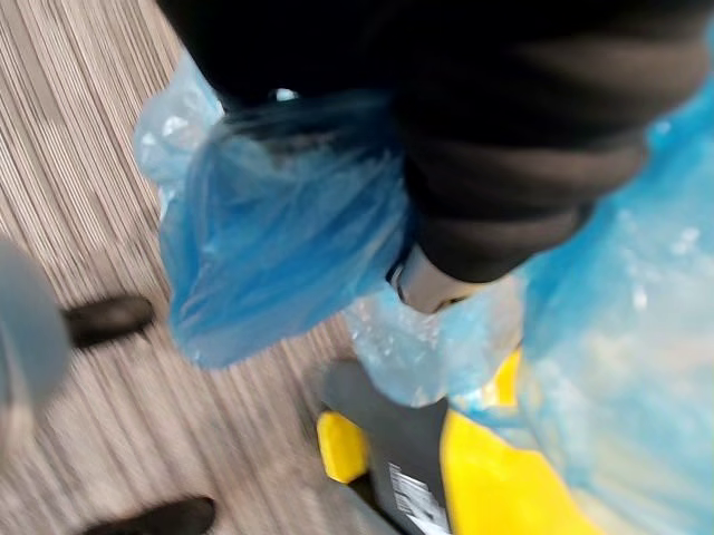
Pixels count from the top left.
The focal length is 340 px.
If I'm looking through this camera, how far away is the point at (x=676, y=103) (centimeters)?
4.6 cm
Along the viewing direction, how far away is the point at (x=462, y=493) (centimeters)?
26.0 cm
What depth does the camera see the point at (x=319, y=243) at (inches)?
3.4 in
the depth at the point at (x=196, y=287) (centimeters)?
9.5 cm
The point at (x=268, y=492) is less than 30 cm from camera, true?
no
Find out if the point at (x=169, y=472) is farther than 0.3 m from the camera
yes
